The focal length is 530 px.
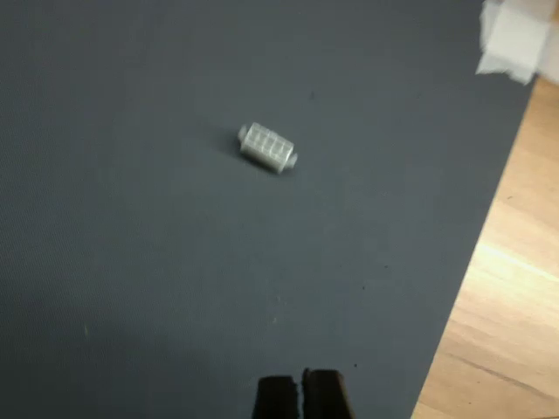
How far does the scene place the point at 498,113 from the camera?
0.29m

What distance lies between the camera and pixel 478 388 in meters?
0.28

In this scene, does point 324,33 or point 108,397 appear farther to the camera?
point 324,33

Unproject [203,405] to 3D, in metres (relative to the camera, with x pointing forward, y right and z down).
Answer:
(0.264, -0.038, 0.096)

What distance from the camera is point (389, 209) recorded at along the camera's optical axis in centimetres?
28.3

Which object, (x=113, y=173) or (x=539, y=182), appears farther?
(x=539, y=182)

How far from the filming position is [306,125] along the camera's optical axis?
11.11 inches

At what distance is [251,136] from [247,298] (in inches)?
3.23

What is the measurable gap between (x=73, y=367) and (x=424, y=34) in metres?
0.25

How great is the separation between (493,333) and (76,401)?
0.21m

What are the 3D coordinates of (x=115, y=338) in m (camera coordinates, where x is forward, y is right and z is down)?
(0.261, -0.081, 0.063)

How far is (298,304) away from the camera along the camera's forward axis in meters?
0.27

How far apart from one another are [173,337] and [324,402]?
7.13 inches

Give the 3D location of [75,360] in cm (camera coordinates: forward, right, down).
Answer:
(25.9, -9.9, 7.3)

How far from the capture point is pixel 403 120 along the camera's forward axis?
28.8 centimetres

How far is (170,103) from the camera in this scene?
276 millimetres

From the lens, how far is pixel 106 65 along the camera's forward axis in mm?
274

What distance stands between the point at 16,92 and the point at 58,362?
135 mm

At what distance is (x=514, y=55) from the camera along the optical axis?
29.9 cm

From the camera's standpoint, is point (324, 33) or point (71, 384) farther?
point (324, 33)

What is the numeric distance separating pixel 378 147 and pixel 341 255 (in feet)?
0.20
